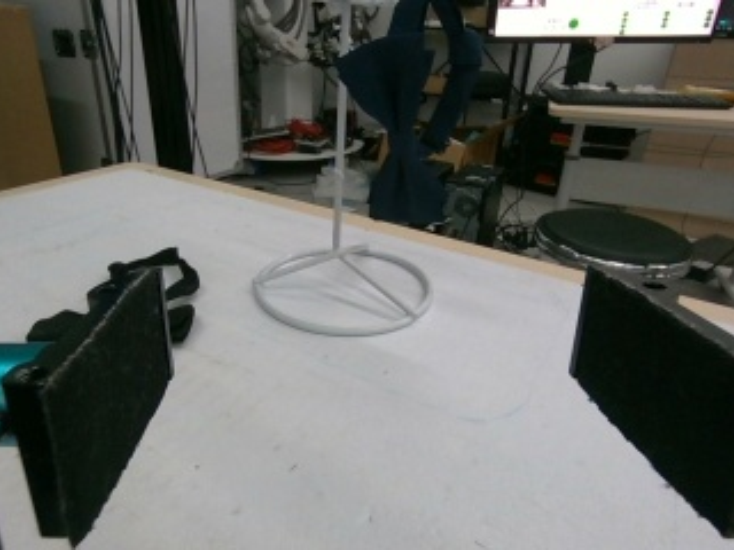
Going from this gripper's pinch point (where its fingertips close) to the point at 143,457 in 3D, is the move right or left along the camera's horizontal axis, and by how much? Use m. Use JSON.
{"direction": "left", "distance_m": 0.105}

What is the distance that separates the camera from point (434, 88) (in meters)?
2.93

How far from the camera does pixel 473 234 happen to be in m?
1.80

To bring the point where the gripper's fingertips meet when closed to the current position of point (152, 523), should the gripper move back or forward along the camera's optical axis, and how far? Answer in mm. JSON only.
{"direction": "forward", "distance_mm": 85}

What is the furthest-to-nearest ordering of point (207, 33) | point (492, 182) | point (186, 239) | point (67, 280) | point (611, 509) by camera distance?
point (207, 33), point (492, 182), point (186, 239), point (67, 280), point (611, 509)

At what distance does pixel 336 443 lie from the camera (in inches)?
9.69

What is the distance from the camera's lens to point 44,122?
1.78 metres

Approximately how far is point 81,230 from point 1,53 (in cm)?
167.0

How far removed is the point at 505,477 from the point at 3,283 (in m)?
0.39

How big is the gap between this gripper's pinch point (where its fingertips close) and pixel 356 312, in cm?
24.6

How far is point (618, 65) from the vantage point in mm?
2484

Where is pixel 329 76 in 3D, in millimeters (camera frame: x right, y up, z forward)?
(-251, 1285, 3210)

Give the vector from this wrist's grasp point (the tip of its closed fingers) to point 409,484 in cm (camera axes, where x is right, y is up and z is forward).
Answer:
(2.1, -8.8, 11.5)

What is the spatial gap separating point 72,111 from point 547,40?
1943mm

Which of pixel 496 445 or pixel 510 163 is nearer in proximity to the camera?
pixel 496 445

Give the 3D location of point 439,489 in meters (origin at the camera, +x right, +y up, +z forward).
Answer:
(0.032, -0.096, 0.226)

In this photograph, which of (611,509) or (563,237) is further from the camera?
(563,237)

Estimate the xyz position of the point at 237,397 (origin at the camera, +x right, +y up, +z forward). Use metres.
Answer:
(-0.072, -0.068, 0.270)

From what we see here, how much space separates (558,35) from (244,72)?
1.91 m

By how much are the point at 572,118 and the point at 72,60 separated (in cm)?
196.1

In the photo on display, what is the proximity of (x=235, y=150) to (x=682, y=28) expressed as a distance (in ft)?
6.51

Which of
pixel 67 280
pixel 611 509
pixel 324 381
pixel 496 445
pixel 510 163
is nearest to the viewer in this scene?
pixel 611 509

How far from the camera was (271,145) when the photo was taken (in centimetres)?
298.5

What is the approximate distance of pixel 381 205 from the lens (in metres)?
0.34

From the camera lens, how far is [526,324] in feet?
1.17

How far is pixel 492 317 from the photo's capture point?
362 millimetres

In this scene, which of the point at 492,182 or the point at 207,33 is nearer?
the point at 492,182
